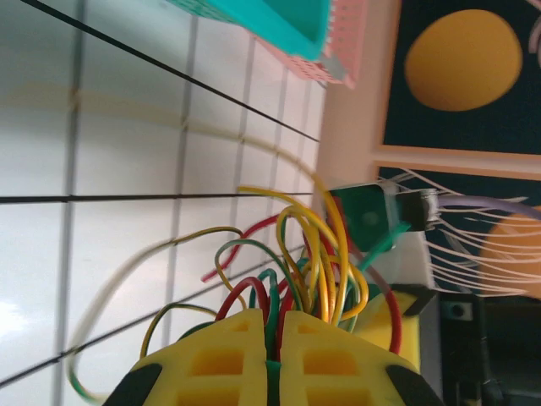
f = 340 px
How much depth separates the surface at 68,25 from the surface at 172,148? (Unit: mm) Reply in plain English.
Subtracting the depth of the surface at 68,25 from that of the surface at 172,148 gives 91 millimetres.
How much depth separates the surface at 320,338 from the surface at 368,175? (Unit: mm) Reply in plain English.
Subtracting the depth of the surface at 320,338 from that of the surface at 368,175 gives 586 millimetres.
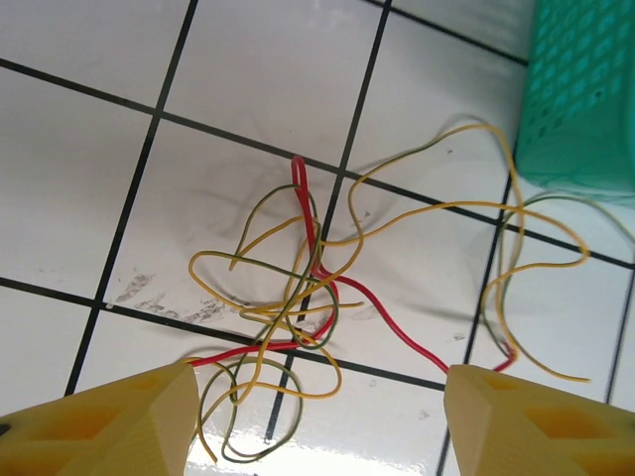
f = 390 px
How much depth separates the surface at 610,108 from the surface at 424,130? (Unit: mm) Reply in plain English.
Subtracting the depth of the surface at 610,108 from that of the surface at 424,130 gives 78 millimetres.
